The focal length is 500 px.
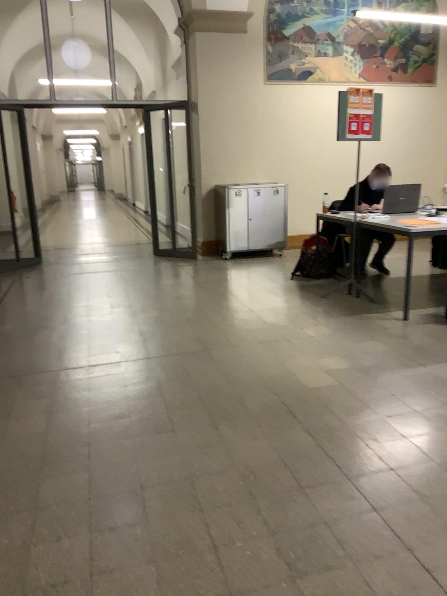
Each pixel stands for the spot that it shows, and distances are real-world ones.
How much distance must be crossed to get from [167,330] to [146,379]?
90cm

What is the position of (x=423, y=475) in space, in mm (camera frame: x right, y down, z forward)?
(806, 735, 1987)

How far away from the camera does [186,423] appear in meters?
2.44

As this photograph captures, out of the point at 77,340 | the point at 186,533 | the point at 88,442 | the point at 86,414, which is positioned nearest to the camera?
the point at 186,533

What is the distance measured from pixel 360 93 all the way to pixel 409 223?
48.4 inches

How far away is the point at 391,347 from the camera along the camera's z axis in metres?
3.40

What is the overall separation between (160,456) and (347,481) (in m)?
0.79

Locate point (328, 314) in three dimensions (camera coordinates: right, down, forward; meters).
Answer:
(0.88, 0.19, 4.12)

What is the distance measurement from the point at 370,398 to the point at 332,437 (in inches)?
18.9

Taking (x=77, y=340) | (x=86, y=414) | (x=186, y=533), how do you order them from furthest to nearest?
1. (x=77, y=340)
2. (x=86, y=414)
3. (x=186, y=533)

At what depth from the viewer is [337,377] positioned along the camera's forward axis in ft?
9.62

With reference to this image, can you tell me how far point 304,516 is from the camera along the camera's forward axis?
69.5 inches

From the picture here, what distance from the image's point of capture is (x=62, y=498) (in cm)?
191

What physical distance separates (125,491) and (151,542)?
12.1 inches

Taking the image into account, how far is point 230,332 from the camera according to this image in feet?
12.3

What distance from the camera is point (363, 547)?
1.62 metres

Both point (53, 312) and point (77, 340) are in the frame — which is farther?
point (53, 312)

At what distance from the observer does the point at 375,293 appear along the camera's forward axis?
4.67 meters

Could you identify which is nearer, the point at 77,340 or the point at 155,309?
the point at 77,340

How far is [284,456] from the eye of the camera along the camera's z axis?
2.14 m

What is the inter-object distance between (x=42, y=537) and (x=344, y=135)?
376cm

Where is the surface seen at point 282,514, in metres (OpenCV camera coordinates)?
(0.21, 0.80, 1.78)

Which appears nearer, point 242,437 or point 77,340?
point 242,437
